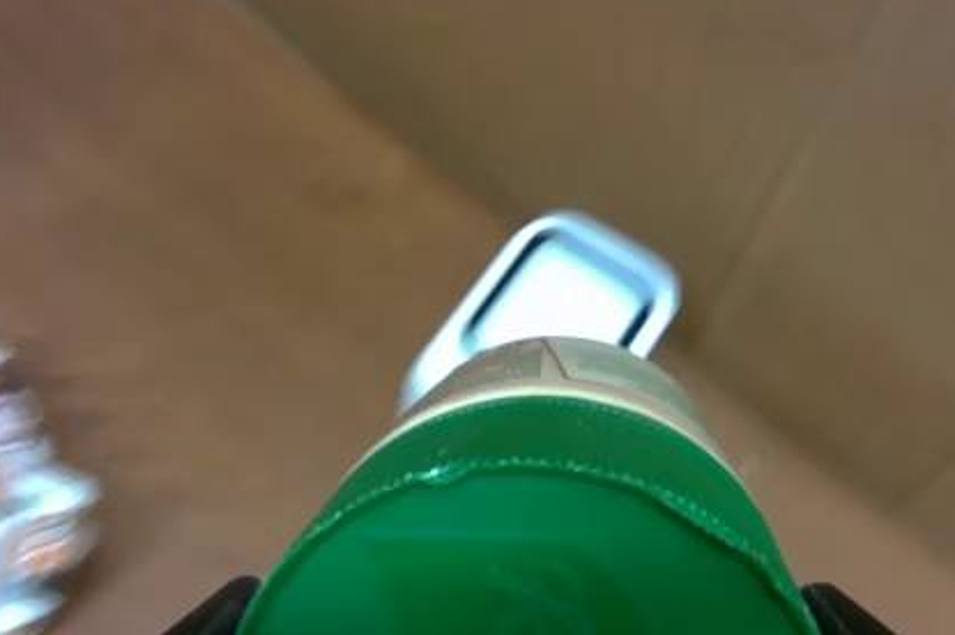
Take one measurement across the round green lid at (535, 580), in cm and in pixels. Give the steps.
Physical span ≈ 5.2 cm
Endpoints: (271, 579), (791, 582)
Span in pixels = √((791 − 271)² + (582 − 579)²) = 520 px
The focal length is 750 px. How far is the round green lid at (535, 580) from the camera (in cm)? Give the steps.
Depth = focal length × physical span ÷ span in pixels = 750 × 5.2 ÷ 520 = 7.5 cm
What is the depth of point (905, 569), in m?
0.39
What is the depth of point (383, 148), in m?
0.53
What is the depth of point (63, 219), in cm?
44.6
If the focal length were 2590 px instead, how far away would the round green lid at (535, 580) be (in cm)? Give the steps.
Depth = focal length × physical span ÷ span in pixels = 2590 × 5.2 ÷ 520 = 25.9 cm
